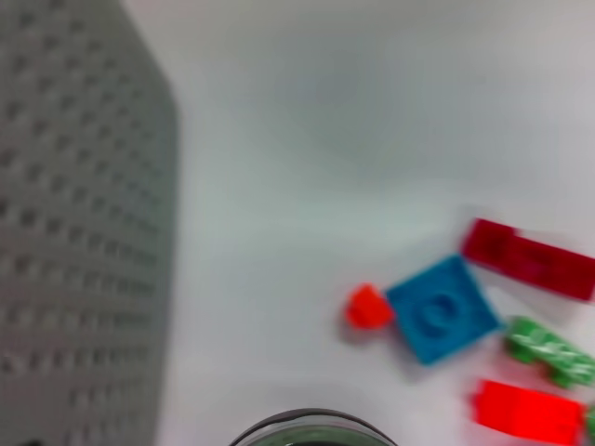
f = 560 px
### Point (57, 25) or point (568, 334): which one is farther away from the camera? Answer in a sentence.
In terms of distance to the camera, between point (57, 25) and point (568, 334) the larger belongs to point (568, 334).

### When you look at this photo, can you tell me which of the two, point (304, 26) or point (461, 392), is positioned farther away from the camera that took it? Answer in a sentence.
Of point (304, 26) and point (461, 392), the one with the larger depth is point (304, 26).

### Say the depth of point (583, 337). Answer in a sentence.
The estimated depth of point (583, 337) from the camera is 210 millimetres.

### I want to know how far point (398, 297) is from the camera. Tell me briefly.
The camera's distance to point (398, 297) comes out to 211 millimetres.

### Give me the depth of point (520, 293). Tell me briefly.
Point (520, 293) sits 216 millimetres from the camera.

